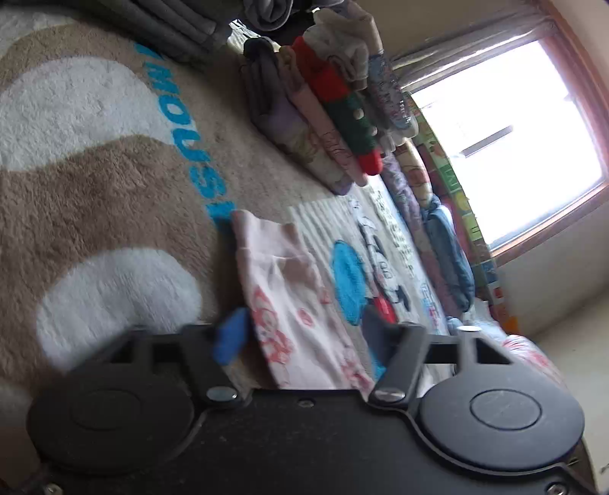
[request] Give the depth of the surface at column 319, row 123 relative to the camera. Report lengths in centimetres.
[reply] 31.6
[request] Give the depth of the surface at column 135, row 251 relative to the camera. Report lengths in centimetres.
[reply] 11.1
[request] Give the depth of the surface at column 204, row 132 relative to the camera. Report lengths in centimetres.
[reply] 19.7
